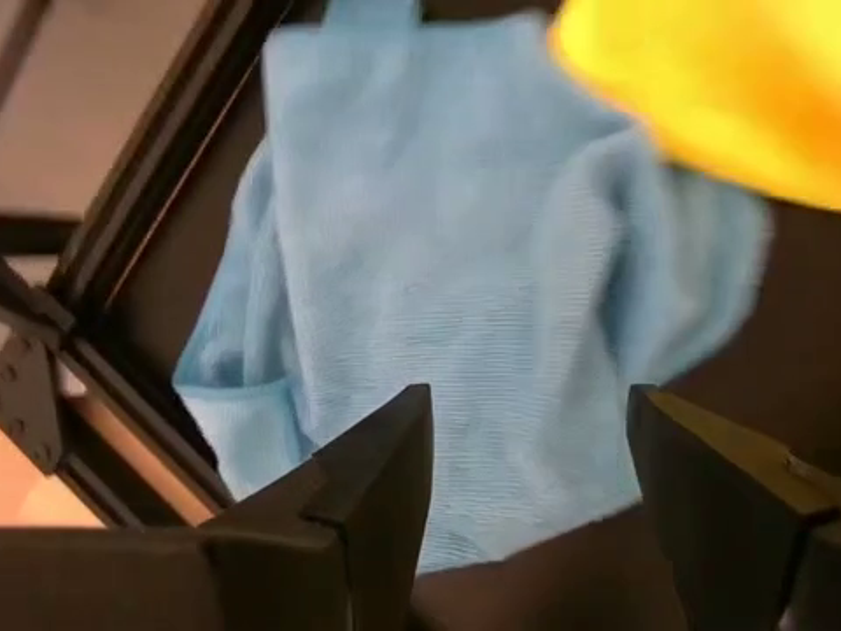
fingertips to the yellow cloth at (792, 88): right 9.1 cm / up 6.4 cm / forward 10.2 cm
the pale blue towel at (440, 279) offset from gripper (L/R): left 2.7 cm
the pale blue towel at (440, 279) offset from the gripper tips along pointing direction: 13.7 cm
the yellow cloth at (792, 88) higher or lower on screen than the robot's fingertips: higher
